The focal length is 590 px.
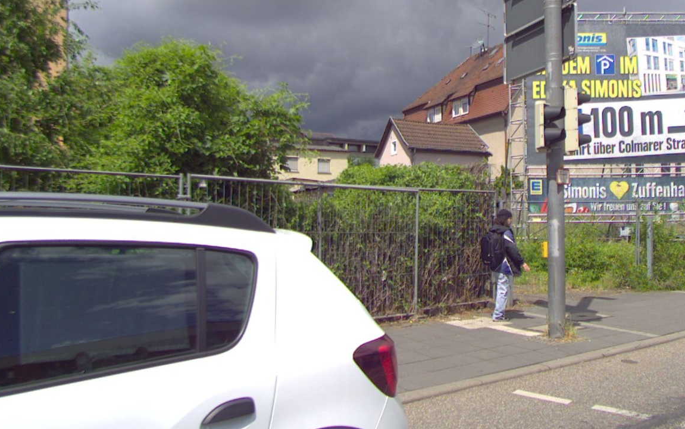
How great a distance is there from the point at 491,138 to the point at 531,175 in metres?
3.44

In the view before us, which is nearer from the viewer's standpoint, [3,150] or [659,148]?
[3,150]

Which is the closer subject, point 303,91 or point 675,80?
point 303,91

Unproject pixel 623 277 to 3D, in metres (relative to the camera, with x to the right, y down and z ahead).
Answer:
(6.39, 1.37, 12.77)

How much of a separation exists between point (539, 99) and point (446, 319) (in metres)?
3.33

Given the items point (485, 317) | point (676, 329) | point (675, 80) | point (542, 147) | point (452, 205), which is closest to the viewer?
point (542, 147)

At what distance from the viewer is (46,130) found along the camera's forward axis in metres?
8.52

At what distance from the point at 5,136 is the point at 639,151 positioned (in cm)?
1549

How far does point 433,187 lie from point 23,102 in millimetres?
5705

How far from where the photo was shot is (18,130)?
28.4 ft

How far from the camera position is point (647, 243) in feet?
42.9

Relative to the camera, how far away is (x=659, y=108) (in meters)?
16.4

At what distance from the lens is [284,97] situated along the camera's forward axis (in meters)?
8.26

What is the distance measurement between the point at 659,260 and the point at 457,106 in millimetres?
29413

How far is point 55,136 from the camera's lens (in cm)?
825

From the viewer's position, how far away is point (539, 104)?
23.7 feet

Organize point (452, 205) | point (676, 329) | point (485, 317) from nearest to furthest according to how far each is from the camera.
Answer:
point (676, 329) → point (485, 317) → point (452, 205)

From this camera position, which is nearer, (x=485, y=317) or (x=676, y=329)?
(x=676, y=329)

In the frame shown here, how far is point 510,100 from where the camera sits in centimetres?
1714

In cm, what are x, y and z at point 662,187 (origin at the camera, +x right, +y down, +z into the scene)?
(938, -75, 1641)

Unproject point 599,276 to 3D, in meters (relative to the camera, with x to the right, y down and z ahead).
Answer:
(6.12, 1.42, 13.45)

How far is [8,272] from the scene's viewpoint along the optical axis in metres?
1.98

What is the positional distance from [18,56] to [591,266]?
487 inches
